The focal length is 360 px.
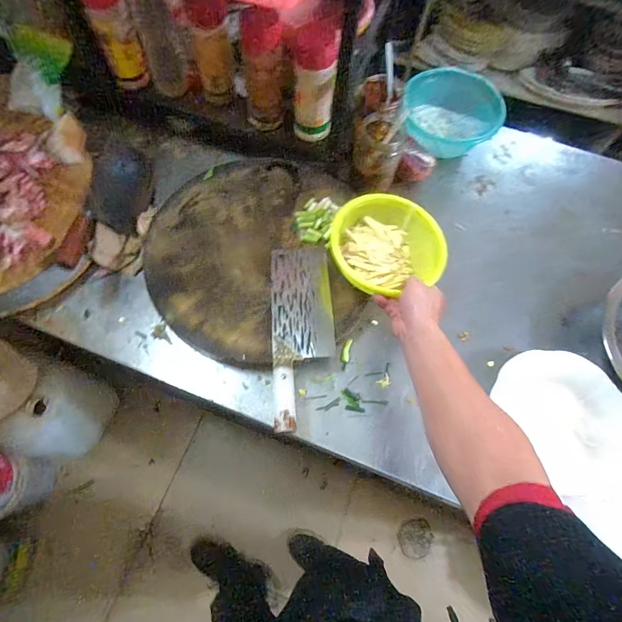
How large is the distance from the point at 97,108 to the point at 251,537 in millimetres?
1335

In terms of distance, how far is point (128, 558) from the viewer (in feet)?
3.716

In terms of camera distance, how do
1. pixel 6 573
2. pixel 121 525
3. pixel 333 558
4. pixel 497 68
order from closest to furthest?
pixel 333 558, pixel 6 573, pixel 121 525, pixel 497 68

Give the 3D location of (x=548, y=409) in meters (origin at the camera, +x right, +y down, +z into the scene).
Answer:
(0.410, 0.175, 0.637)

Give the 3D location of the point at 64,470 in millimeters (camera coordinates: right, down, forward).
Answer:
(-814, 528, 1119)

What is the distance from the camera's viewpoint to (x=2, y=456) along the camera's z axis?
3.093ft

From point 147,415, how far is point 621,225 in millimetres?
1399

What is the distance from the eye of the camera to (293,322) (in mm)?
585

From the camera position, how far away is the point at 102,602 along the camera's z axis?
1057 mm

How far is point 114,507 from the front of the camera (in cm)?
116.4

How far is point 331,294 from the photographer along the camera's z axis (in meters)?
0.615

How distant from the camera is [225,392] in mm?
582

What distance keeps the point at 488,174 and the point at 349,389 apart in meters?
0.541

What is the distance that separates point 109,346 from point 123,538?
3.130 feet

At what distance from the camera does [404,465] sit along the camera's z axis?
1.810ft

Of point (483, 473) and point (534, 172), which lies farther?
point (534, 172)

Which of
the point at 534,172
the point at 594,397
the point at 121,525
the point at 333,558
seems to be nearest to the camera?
the point at 594,397

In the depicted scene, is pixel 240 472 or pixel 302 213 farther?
pixel 240 472

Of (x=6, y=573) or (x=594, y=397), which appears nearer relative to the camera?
(x=594, y=397)

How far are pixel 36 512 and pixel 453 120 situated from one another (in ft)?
5.085

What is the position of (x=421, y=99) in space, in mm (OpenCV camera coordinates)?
(229, -440, 810)

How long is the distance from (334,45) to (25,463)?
1307mm

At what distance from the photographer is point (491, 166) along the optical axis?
2.668 ft
